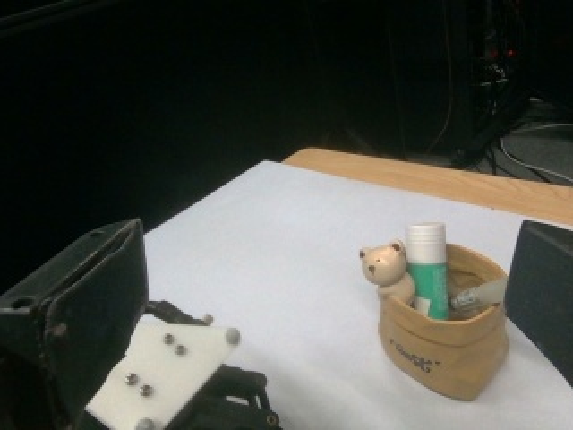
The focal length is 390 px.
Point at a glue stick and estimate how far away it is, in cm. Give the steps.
Location: (427, 255)
Edges: (409, 271), (447, 270)
Apparent span = √((447 − 409)² + (271 − 270)²) = 38 px
Physical span ≈ 2.4 cm
Depth = focal length × physical span ÷ apparent span = 390 × 2.4 ÷ 38 = 24.6 cm
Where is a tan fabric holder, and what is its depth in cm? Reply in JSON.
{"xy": [448, 353], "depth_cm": 23.1}
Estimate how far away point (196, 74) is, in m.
1.03
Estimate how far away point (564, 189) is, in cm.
43.4
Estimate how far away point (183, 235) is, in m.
0.55
